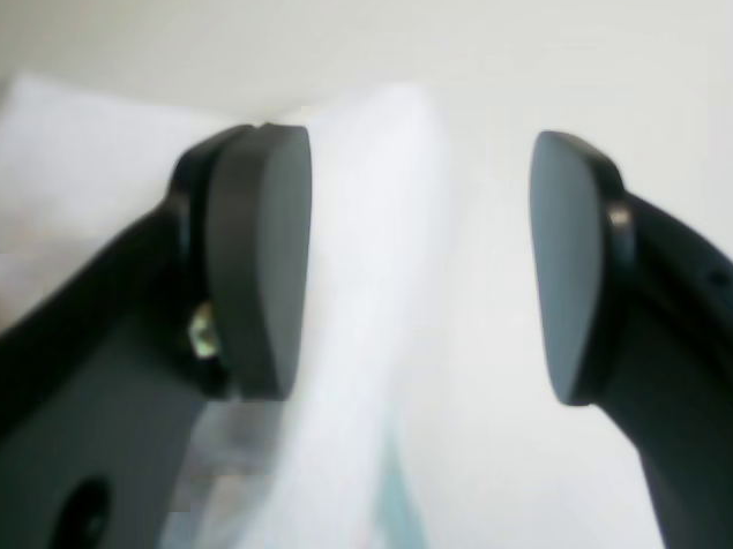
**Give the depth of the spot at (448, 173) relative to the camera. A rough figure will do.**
30 cm

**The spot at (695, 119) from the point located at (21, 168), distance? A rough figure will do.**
32 cm

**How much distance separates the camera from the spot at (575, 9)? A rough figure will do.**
32 cm

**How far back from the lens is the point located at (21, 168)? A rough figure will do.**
29 cm

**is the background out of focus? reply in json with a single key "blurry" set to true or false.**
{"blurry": true}

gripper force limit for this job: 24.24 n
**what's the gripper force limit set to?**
24.24 n

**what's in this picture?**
two dark gripper fingers reach in from the left and right, with a blurry white, cloth-like thing and a pale surface behind them.

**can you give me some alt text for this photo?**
blurry close-up of a dark gripper open over something white and soft-looking.

